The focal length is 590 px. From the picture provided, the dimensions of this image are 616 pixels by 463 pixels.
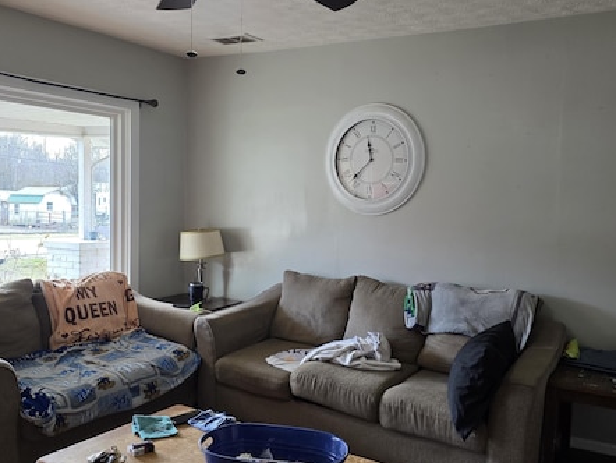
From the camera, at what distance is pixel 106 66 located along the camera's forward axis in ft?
13.1

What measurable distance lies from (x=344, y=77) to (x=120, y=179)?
1.75m

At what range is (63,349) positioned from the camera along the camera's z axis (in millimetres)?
3326

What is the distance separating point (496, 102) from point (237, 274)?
2212mm

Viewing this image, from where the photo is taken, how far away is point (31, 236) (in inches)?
150

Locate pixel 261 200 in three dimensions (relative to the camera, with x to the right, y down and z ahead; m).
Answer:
(-0.34, -0.23, 4.33)

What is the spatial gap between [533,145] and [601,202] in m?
0.48

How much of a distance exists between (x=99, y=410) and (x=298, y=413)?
1.00m

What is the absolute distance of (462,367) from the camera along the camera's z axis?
2.54 meters

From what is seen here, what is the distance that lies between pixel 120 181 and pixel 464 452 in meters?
2.94

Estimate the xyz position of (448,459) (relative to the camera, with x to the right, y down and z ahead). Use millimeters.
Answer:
(642, 1044, 2675)

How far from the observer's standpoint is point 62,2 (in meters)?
3.24

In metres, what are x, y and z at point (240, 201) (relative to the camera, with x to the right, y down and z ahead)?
(-0.51, -0.22, 4.43)

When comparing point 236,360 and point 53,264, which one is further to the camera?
point 53,264

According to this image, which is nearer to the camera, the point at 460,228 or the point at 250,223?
the point at 460,228

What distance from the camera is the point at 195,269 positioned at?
4.65 meters

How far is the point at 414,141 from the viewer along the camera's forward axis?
11.9 ft

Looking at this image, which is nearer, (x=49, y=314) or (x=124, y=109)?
(x=49, y=314)

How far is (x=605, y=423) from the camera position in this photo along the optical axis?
313cm

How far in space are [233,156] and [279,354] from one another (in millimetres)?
1685

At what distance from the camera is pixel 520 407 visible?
2.48 metres
